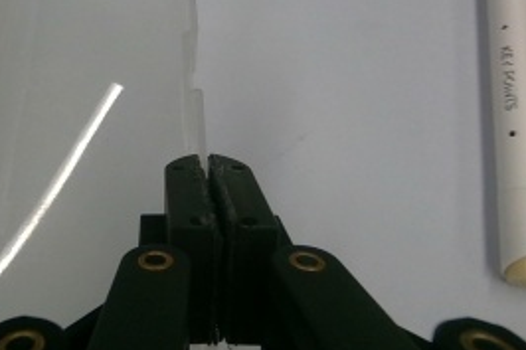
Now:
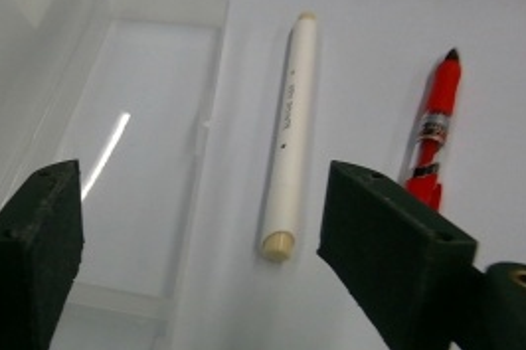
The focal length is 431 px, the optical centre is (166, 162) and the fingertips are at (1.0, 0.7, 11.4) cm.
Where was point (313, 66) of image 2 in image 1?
out of view
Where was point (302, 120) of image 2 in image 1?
out of view
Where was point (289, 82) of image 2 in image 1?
[501, 41]
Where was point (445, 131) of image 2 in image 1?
out of view
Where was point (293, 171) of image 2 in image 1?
out of view
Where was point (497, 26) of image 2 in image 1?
out of view
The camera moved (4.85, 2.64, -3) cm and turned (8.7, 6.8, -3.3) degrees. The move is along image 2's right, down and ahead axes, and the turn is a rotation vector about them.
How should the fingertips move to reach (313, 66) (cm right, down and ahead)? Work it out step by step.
In image 1: out of view, so can't triangulate
Depth ~ 21.9 cm
Right of the camera = (x - centre x) * depth / focal length = (313 - 166) * 21.9 / 431 = 7.5 cm
Down from the camera = (y - centre y) * depth / focal length = (66 - 162) * 21.9 / 431 = -4.9 cm
Offset = (right, down, depth) - fingertips = (7.5, -4.9, 21.9) - (1.0, 0.7, 11.4) = (6.5, -5.6, 10.5) cm
Between the fingers? no
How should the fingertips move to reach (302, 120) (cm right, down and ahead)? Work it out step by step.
In image 1: out of view, so can't triangulate
Depth ~ 19.5 cm
Right of the camera = (x - centre x) * depth / focal length = (302 - 166) * 19.5 / 431 = 6.2 cm
Down from the camera = (y - centre y) * depth / focal length = (120 - 162) * 19.5 / 431 = -1.9 cm
Offset = (right, down, depth) - fingertips = (6.2, -1.9, 19.5) - (1.0, 0.7, 11.4) = (5.2, -2.6, 8.1) cm
Between the fingers? no
